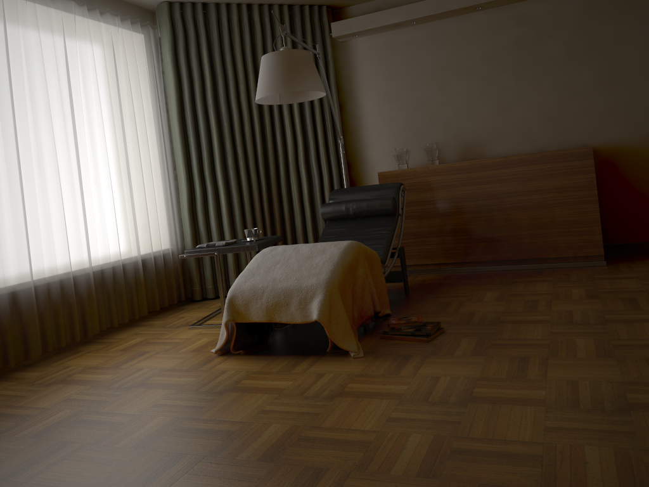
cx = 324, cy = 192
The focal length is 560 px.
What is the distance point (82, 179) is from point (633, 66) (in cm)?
420

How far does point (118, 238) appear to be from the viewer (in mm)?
3970

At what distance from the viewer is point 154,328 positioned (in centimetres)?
386

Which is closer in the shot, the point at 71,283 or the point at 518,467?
the point at 518,467

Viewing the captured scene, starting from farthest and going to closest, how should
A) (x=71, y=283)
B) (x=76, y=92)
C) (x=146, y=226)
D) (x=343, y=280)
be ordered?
(x=146, y=226), (x=76, y=92), (x=71, y=283), (x=343, y=280)

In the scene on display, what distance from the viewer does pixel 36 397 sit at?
8.74 feet

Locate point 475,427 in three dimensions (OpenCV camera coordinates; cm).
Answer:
(50, 77, 184)

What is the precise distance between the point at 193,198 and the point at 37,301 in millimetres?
1583

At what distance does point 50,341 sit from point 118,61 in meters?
2.04

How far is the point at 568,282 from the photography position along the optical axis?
12.4 ft

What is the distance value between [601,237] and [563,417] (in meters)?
2.67

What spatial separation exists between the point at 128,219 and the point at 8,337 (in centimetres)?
120

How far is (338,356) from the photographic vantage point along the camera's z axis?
2764mm

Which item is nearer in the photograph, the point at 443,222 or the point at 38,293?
the point at 38,293

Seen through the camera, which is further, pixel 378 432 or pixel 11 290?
pixel 11 290

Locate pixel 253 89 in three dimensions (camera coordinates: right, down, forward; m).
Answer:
(-0.62, -0.90, 4.84)

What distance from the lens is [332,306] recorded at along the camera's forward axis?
276cm

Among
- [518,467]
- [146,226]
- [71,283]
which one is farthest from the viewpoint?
[146,226]

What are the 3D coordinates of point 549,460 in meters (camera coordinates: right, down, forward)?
(0.64, 0.76, 1.59)

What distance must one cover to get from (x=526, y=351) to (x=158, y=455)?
1.60 metres

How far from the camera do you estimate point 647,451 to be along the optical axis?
1574 millimetres

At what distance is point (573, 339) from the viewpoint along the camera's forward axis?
2596 mm

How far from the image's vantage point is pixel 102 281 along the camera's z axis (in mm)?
3847
